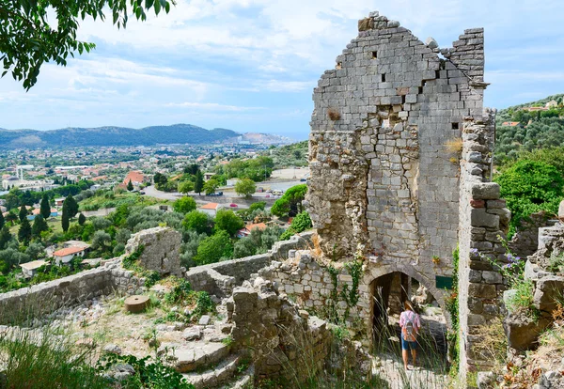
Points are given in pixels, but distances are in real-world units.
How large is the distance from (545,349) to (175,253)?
908cm

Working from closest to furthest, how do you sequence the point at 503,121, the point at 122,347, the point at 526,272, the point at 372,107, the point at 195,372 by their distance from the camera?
the point at 526,272 → the point at 195,372 → the point at 122,347 → the point at 372,107 → the point at 503,121

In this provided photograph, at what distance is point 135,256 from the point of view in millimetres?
10117

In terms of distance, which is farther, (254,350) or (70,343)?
(254,350)

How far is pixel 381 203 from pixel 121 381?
256 inches

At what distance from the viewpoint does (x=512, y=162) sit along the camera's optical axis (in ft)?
77.0

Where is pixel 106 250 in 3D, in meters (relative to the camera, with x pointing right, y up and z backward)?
(-15.81, -5.04, -37.19)

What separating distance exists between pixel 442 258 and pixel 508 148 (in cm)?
2877

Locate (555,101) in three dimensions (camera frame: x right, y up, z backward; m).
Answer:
(37.06, 12.57, -55.97)

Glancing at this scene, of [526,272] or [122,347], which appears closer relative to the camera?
[526,272]

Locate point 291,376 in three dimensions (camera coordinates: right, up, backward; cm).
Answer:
(13, -247, -560)

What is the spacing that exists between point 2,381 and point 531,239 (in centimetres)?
1470

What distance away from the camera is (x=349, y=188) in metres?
9.35

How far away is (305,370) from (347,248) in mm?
4355

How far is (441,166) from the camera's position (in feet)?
27.9

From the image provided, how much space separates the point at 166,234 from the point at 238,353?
220 inches

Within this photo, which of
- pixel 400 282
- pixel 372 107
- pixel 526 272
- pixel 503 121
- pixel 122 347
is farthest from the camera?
pixel 503 121

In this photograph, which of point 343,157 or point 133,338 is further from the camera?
point 343,157

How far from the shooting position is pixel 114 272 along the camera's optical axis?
9.80 meters

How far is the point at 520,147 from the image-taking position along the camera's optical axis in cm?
3281

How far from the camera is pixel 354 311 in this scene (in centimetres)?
934

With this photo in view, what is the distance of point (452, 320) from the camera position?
8.47 m

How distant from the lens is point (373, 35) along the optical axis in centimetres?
877
